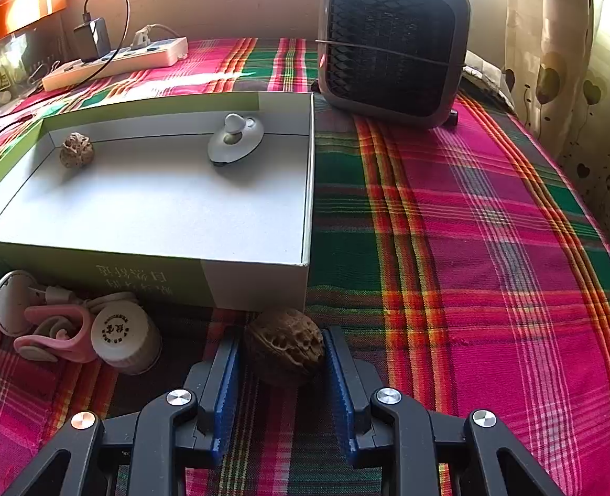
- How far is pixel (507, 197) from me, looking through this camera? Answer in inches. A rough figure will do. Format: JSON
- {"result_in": 8}
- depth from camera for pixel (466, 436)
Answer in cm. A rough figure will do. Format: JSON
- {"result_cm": 6}
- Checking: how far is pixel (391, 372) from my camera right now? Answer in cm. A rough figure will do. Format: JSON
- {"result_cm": 12}
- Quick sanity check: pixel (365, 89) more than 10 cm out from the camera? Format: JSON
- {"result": true}
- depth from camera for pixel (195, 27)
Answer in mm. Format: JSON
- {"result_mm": 472}
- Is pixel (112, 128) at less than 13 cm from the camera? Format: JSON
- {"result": false}
